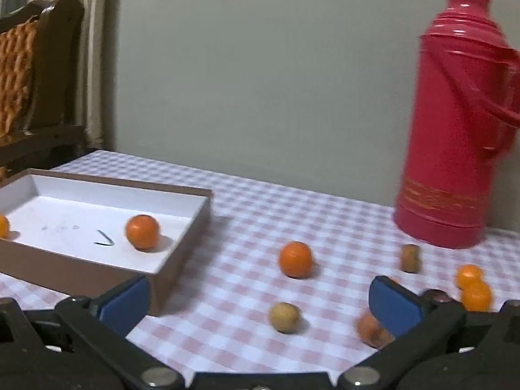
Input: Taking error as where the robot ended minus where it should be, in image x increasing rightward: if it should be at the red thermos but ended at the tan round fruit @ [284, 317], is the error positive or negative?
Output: negative
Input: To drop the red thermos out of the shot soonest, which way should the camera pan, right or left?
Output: left
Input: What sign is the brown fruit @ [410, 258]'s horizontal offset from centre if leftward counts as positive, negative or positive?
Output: negative
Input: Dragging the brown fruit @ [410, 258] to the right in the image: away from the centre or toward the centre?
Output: away from the centre
